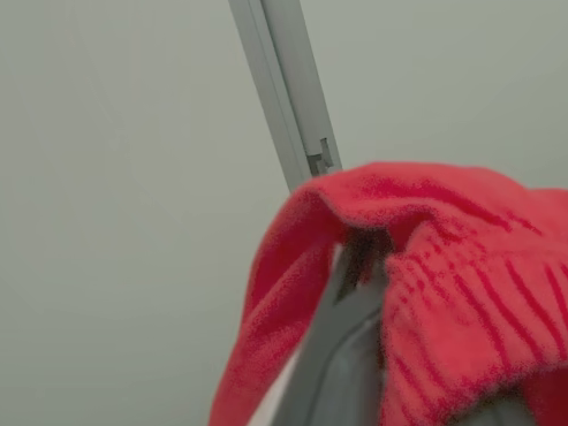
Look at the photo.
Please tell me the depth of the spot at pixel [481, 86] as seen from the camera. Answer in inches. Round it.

Along the camera's viewing axis, the spot at pixel [481, 86] is 27 in out.

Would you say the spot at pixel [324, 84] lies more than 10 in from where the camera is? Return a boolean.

True

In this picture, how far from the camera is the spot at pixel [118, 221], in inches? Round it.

The estimated depth of the spot at pixel [118, 221] from the camera is 22 in.

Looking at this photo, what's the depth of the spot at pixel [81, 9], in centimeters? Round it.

In this image, the depth of the spot at pixel [81, 9] is roughly 51 cm.

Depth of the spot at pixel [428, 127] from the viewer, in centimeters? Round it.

The camera is separated from the spot at pixel [428, 127] by 67 cm.

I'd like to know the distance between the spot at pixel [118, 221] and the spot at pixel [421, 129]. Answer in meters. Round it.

As the crow flies, the spot at pixel [118, 221] to the spot at pixel [421, 129] is 0.35 m.

